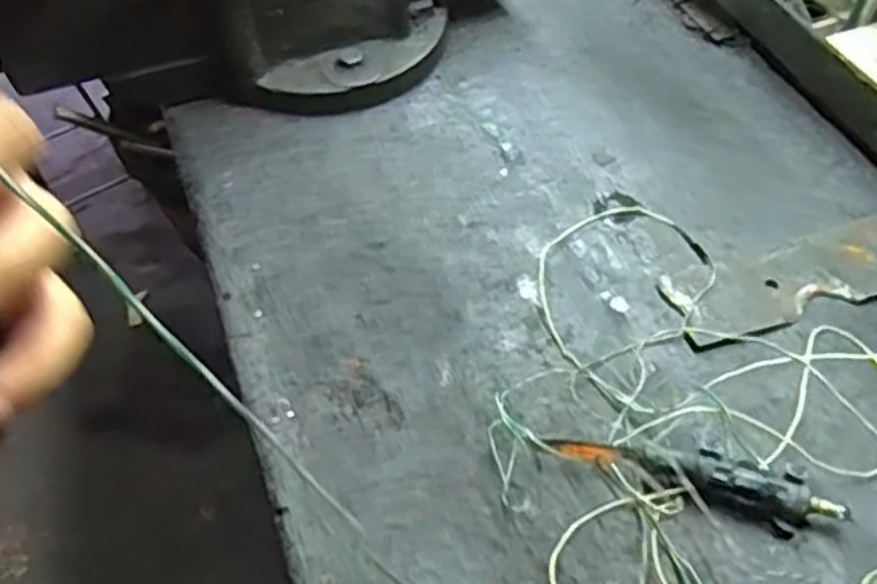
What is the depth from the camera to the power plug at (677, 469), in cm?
53.4
